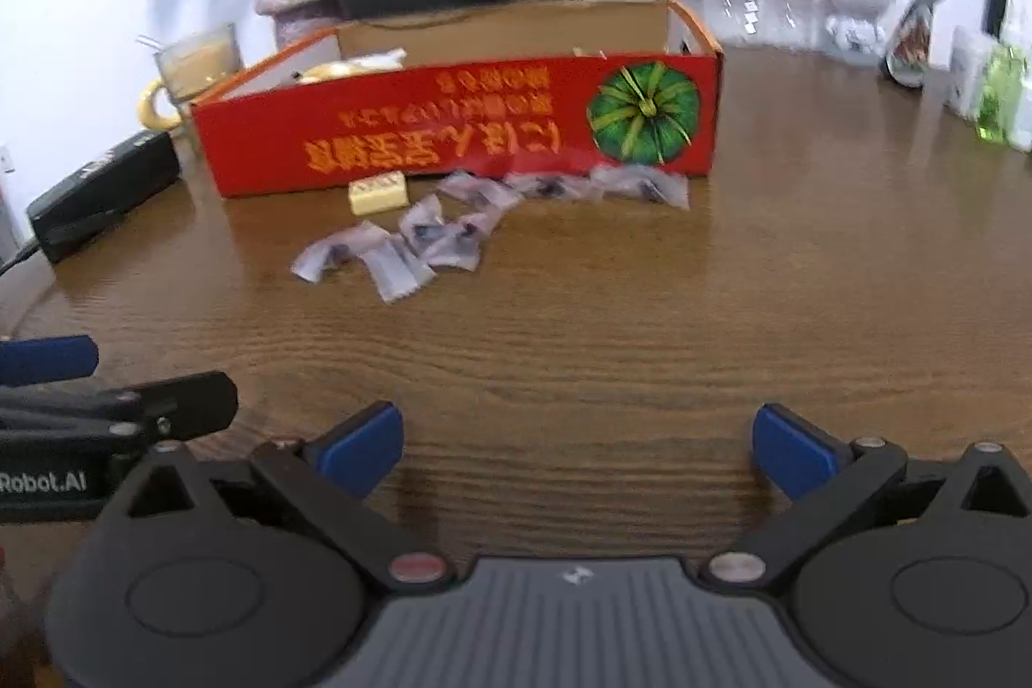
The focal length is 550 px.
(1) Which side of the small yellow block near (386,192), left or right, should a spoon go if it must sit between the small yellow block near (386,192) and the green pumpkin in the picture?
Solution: right
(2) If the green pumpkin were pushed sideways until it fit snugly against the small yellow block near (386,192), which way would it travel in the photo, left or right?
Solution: left
